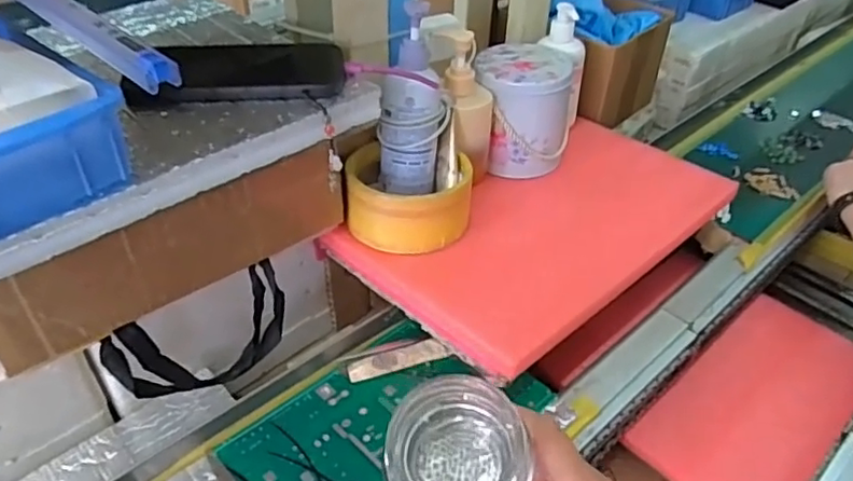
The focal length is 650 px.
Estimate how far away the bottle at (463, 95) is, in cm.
67.3
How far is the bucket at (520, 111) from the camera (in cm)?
73.0
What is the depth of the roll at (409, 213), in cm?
64.5
